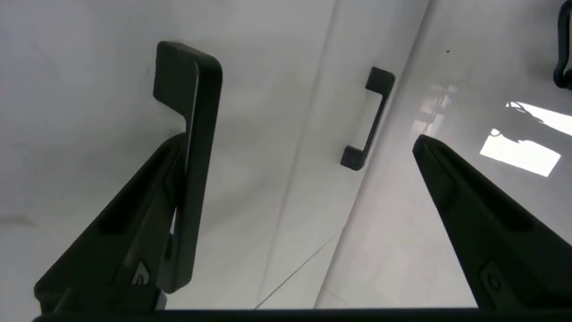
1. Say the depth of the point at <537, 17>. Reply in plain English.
14.4 inches, roughly.
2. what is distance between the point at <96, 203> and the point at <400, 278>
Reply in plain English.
roughly 20.8 inches
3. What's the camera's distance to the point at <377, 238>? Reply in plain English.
That's 21.2 inches.
